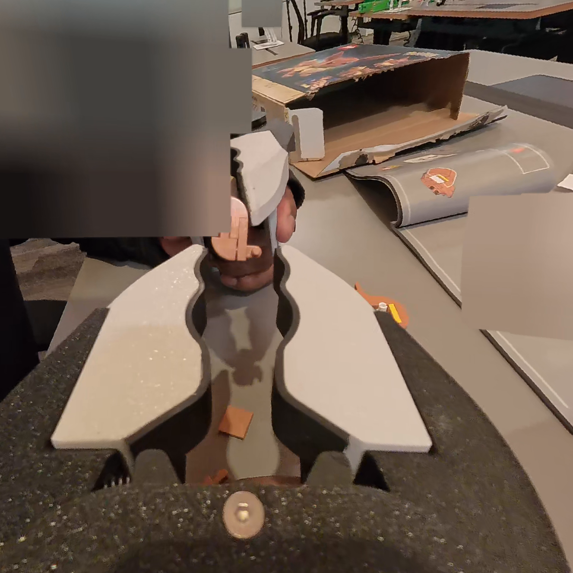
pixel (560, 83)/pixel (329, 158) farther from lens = pixel (560, 83)
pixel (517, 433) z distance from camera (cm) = 18.8
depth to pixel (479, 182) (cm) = 30.6
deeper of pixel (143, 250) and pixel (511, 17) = pixel (511, 17)
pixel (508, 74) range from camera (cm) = 63.1
